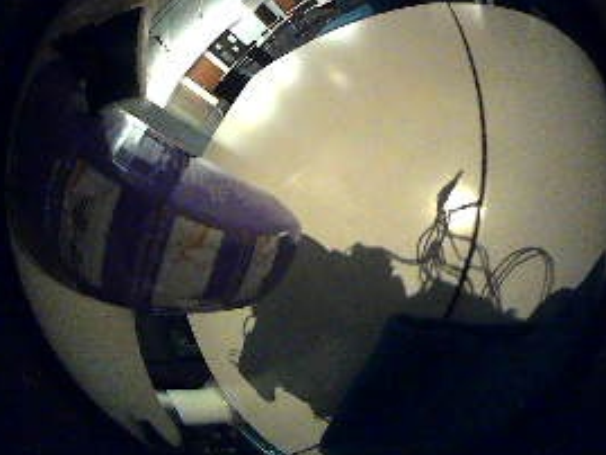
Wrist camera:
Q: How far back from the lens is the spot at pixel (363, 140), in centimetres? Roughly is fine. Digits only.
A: 15
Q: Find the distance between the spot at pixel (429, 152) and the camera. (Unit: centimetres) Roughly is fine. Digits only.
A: 11
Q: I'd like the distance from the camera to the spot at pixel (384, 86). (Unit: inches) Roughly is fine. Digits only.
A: 6
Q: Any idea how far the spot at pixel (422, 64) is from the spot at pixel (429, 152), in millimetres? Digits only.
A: 145
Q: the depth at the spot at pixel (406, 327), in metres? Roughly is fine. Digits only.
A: 0.08
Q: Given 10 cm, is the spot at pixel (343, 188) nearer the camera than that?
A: No
